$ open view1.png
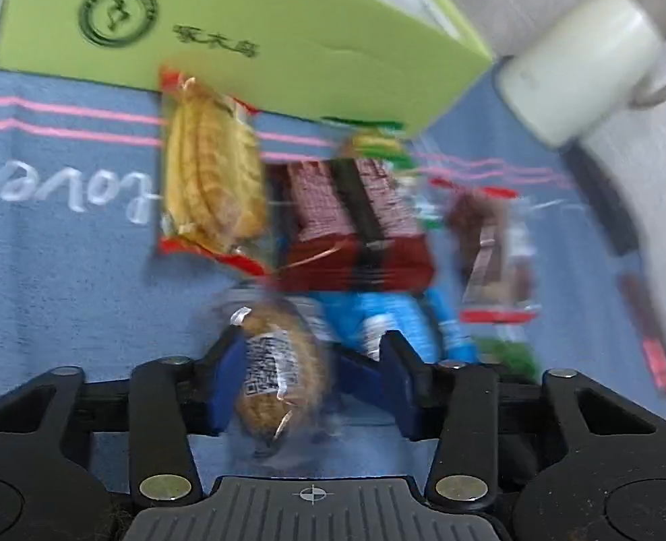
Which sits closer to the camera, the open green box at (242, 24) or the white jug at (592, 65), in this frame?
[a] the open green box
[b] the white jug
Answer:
a
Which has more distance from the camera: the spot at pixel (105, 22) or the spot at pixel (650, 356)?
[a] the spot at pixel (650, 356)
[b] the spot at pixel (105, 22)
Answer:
a
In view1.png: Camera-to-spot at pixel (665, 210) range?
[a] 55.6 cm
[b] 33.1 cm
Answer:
a
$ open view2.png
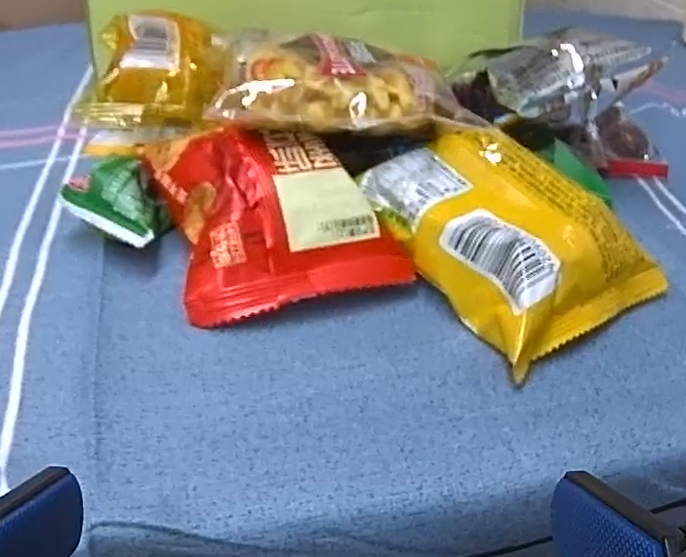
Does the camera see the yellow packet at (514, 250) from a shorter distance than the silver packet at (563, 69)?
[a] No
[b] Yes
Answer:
b
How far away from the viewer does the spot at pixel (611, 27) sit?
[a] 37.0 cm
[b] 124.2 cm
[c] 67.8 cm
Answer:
c
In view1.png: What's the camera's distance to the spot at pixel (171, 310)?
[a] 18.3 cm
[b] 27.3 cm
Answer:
a
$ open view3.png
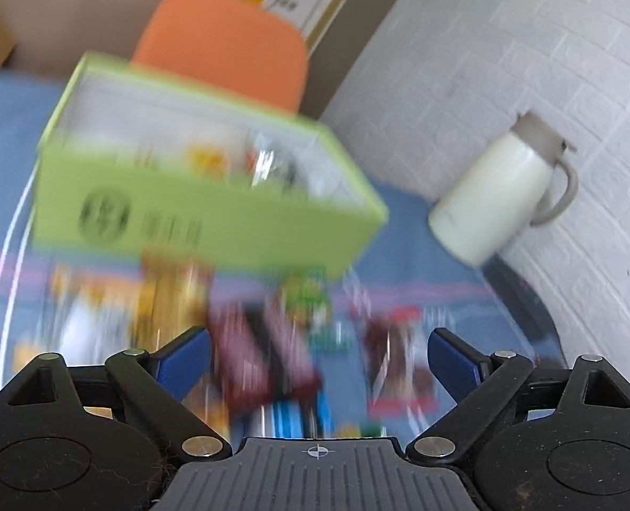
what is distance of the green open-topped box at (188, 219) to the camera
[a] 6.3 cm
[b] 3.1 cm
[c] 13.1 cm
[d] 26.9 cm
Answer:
d
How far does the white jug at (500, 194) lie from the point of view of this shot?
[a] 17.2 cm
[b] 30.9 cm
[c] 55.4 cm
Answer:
c
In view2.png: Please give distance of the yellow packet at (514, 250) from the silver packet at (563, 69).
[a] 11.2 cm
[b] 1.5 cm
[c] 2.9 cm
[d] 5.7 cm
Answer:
a
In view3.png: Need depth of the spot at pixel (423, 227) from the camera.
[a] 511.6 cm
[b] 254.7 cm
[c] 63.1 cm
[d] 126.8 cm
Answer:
c
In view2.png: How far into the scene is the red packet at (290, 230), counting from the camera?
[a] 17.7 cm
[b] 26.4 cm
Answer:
b
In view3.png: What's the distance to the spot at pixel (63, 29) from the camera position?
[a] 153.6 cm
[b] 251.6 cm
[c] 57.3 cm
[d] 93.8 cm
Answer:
c
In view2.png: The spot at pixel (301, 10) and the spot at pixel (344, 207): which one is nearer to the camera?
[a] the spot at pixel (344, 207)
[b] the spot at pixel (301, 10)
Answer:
a
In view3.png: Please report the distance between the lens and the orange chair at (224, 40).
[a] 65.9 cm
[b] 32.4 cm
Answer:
a
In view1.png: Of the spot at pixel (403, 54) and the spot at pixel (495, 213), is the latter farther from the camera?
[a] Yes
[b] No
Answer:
a
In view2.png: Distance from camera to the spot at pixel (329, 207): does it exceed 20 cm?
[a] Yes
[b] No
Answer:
a
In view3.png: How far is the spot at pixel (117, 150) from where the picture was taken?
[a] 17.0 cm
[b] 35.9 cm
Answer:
b
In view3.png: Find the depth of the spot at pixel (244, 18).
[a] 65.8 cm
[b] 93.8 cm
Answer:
a
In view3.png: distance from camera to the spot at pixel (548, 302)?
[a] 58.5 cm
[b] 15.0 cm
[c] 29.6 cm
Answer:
a
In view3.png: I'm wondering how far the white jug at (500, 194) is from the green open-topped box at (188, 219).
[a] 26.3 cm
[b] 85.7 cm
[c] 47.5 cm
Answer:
c
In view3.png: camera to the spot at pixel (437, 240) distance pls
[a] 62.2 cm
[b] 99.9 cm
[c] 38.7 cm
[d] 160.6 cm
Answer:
a
